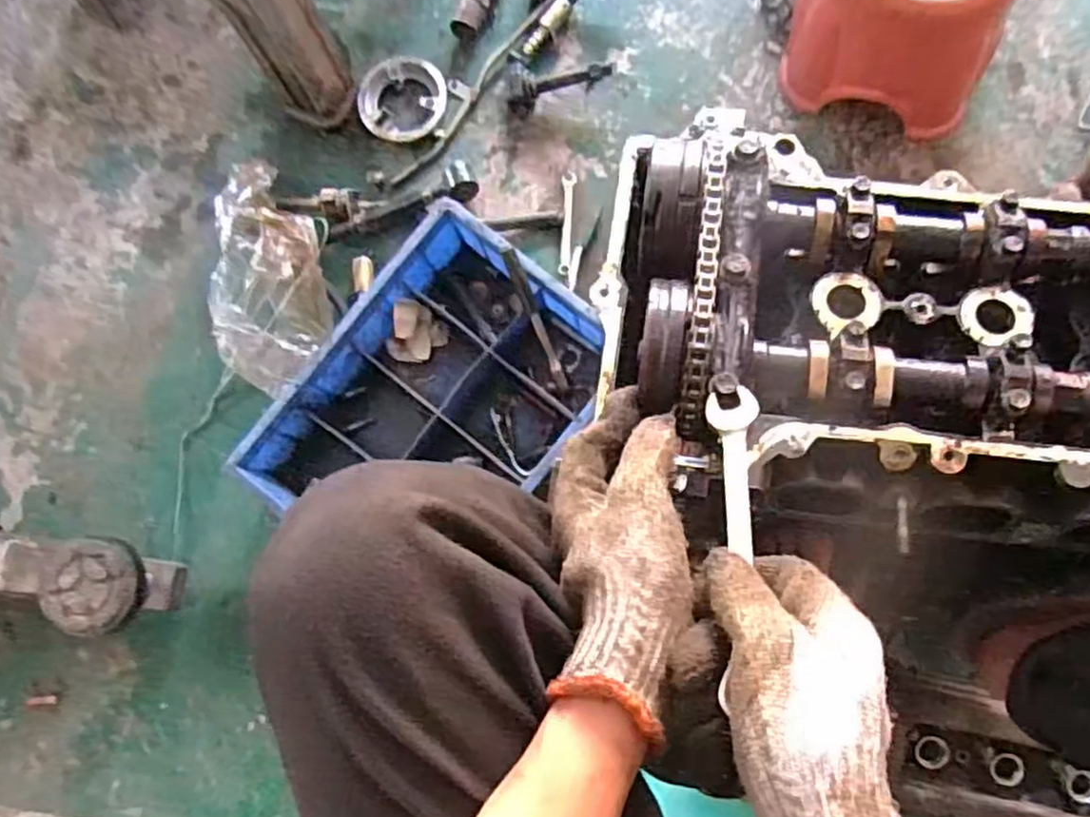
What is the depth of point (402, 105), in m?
1.014
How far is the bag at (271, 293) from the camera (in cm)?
98.1
